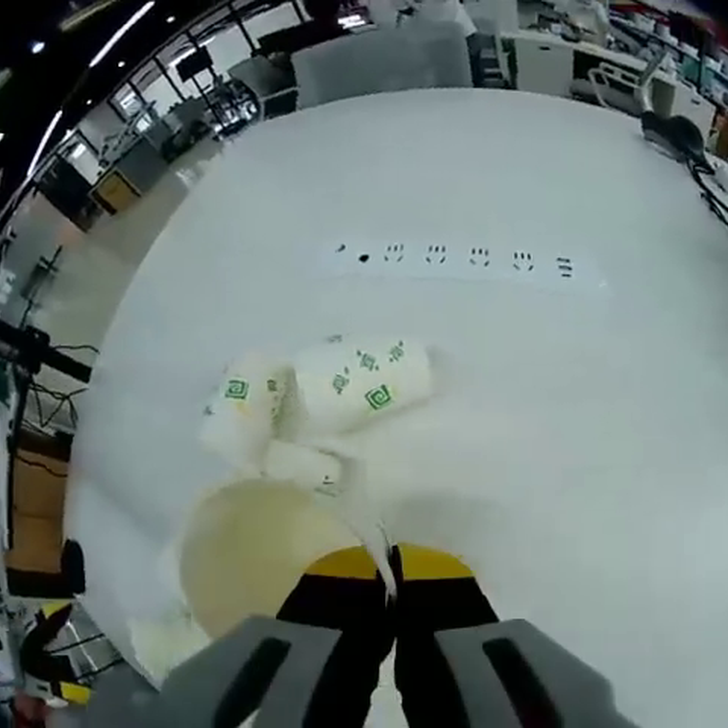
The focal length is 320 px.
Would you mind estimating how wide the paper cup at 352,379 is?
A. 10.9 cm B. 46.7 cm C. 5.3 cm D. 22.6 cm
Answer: C.
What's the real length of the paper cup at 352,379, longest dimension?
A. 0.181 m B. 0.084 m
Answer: B.
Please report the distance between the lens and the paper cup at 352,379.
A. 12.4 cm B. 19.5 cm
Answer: B.
